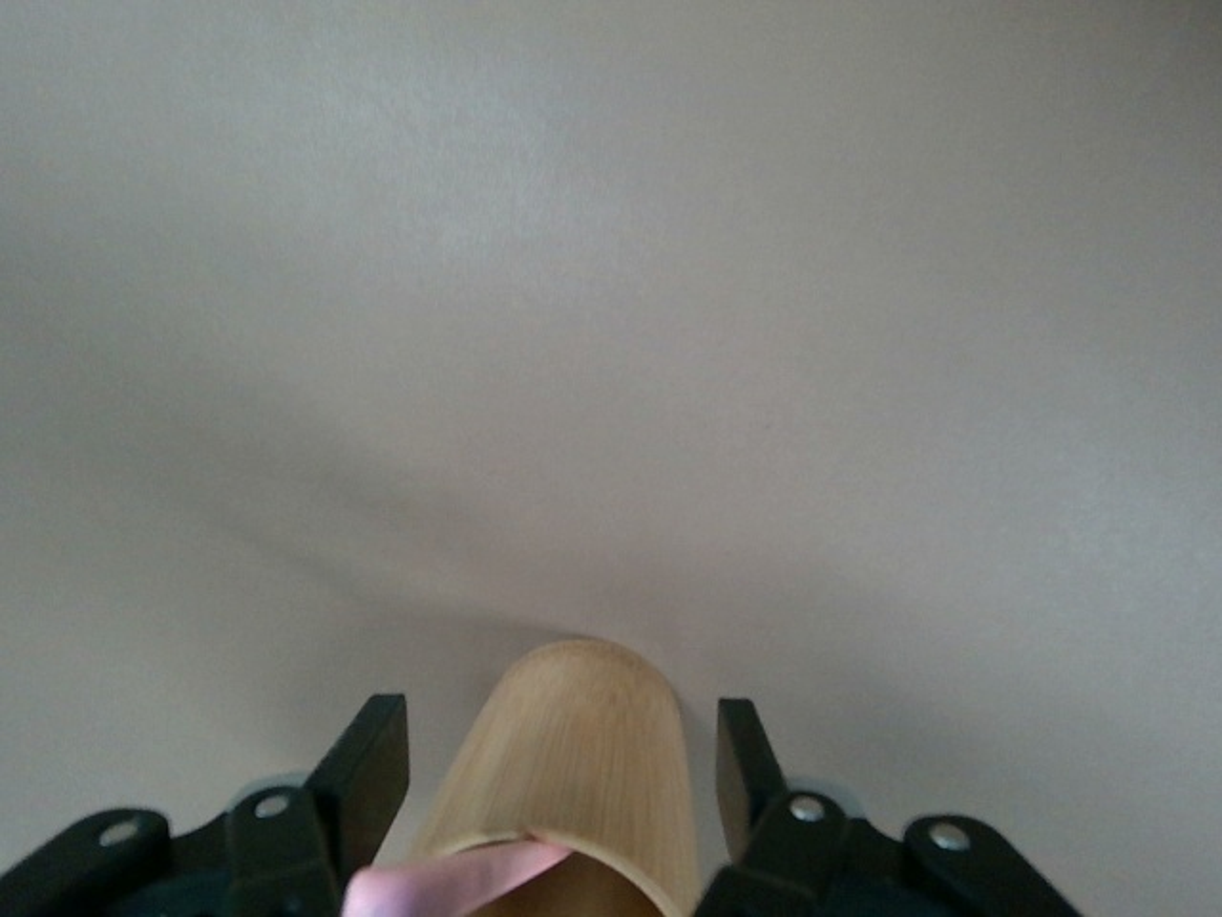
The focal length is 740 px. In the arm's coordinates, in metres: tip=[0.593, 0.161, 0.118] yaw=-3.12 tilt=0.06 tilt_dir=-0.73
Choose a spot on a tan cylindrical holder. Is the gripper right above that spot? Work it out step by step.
Tan cylindrical holder: at (569, 759)
Spot straight below the gripper: (598, 594)
Offset right in the image ~ -0.002 m
Offset up in the image ~ -0.019 m
Image right, in the arm's axes = (cos(yaw), sin(yaw)) = (cos(-3.12), sin(-3.12)) = (-1.000, -0.022)
Image up, in the arm's axes = (-sin(yaw), cos(yaw)) = (0.022, -1.000)
Move = offset right * image right + offset up * image up = -0.002 * (-1.000, -0.022) + (-0.019) * (0.022, -1.000) = (0.002, 0.019) m
New position = tip + move = (0.593, 0.161) + (0.002, 0.019) = (0.595, 0.180) m
Length of the move = sqrt(0.002**2 + 0.019**2) = 0.019 m
Lined up (within 0.02 m)? 0.019 < 0.02, so yes
